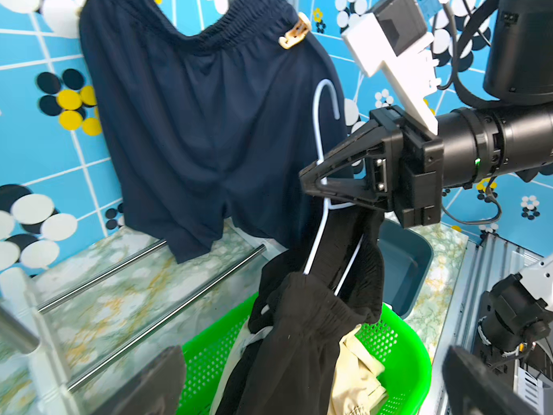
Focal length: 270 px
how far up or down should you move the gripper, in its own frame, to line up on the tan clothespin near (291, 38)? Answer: 11 centimetres up.
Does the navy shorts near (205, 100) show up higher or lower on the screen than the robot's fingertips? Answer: Higher.
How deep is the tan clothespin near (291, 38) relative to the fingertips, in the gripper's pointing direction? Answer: Around 31 centimetres.
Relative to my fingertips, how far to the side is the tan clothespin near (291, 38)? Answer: 2 centimetres left.
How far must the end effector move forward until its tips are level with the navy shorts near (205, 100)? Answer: Around 37 centimetres.
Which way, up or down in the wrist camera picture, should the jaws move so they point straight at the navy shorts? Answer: Up.
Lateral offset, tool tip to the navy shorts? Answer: 16 centimetres left.
